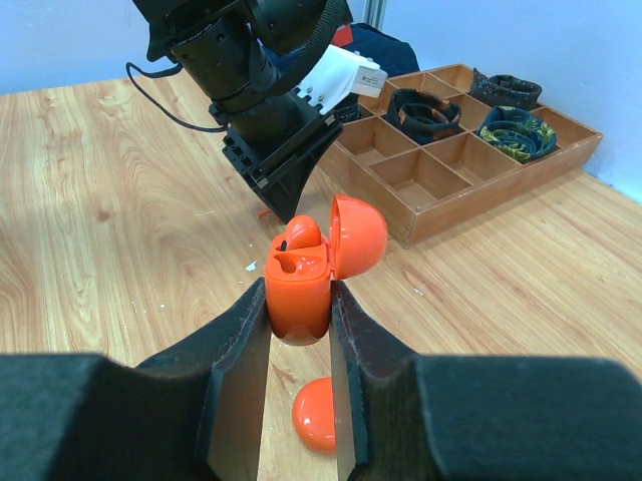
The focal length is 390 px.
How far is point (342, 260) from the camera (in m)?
0.111
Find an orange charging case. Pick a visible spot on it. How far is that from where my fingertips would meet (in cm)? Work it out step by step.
Where the fingertips would meet: at (301, 289), depth: about 14.9 cm
Orange charging case: at (304, 263), depth: about 12.3 cm
Forward = object depth - fingertip depth = 12.3 - 14.9 = -2.6 cm
Right of the fingertips: about 0.2 cm
Down from the fingertips: about -1.2 cm
Total distance = sqrt(forward^2 + right^2 + down^2) = sqrt((-2.6)^2 + 0.2^2 + (-1.2)^2) = 2.9 cm
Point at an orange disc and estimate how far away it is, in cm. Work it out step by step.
Location: (313, 410)
Opposite edges: (310, 383), (315, 449)
Size in pixels = sqrt((315 - 310)^2 + (449 - 383)^2) = 66 px
Real size: about 4.2 cm
Distance = focal length * real size / size in pixels = 390 * 4.2 / 66 = 24.8 cm
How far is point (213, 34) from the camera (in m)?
0.253
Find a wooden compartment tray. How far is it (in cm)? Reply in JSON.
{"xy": [431, 187], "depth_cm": 46.5}
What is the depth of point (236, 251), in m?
0.388
